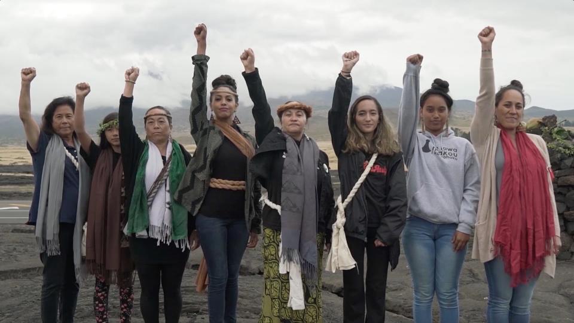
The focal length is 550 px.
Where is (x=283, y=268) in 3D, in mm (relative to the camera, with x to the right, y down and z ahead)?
(-28, 771, 3924)

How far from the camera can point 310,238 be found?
393 cm

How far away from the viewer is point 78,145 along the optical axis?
4.51 meters

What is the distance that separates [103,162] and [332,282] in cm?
398

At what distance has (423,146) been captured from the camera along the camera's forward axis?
13.2 ft

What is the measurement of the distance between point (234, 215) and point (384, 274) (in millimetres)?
1176

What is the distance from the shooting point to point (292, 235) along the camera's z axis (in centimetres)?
386

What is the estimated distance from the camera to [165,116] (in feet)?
14.1

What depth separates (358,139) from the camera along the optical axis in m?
3.99

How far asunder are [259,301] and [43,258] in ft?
8.85

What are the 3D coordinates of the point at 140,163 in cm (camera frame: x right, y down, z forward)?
(-111, 2, 415)

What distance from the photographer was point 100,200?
430cm

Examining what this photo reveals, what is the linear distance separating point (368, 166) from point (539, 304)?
12.7 ft

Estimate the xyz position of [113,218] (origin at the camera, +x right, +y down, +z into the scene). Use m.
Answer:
(-1.36, 0.44, 4.29)

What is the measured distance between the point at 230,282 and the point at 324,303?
2.36 meters

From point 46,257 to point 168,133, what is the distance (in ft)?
4.43

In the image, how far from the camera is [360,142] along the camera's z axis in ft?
13.0

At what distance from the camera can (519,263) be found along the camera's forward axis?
375 centimetres
